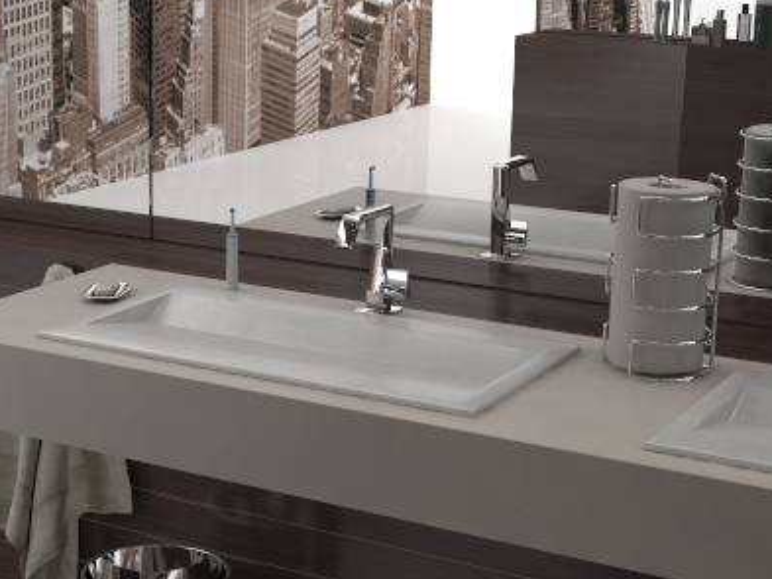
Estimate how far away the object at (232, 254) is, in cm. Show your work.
Endpoints: (232, 209), (232, 290)
Real size ≈ 12.8 cm
Size in pixels = 290 - 209 = 81 px
Focal length ≈ 1740 px
Distance from the camera = focal length × real size / size in pixels = 1740 × 12.8 / 81 = 275.0 cm
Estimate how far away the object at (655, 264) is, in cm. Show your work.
Endpoints: (671, 177), (653, 378)
Real size ≈ 26.9 cm
Size in pixels = √((671 - 653)² + (378 - 177)²) = 202 px
Distance from the camera = focal length × real size / size in pixels = 1740 × 26.9 / 202 = 231.7 cm
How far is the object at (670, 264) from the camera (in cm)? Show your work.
Endpoints: (670, 177), (654, 378)
Real size ≈ 26.9 cm
Size in pixels = √((670 - 654)² + (378 - 177)²) = 202 px
Distance from the camera = focal length × real size / size in pixels = 1740 × 26.9 / 202 = 231.7 cm
